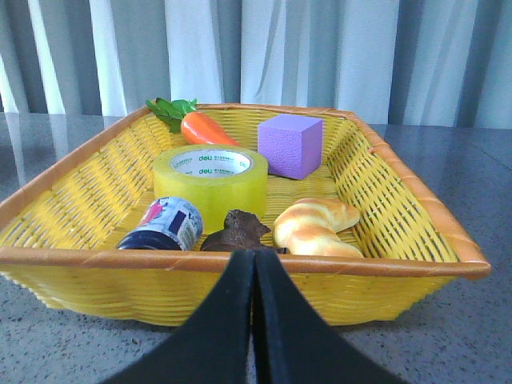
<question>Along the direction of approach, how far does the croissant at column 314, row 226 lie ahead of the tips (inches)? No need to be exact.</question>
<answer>7 in</answer>
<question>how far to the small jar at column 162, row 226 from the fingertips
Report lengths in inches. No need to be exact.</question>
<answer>7 in</answer>
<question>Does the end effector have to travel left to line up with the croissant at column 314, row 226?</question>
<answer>no</answer>
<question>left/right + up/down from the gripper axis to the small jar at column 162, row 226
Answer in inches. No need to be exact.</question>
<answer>3 in to the left and 2 in down</answer>
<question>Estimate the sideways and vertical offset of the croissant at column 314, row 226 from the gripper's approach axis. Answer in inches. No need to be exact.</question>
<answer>2 in to the right and 3 in down</answer>
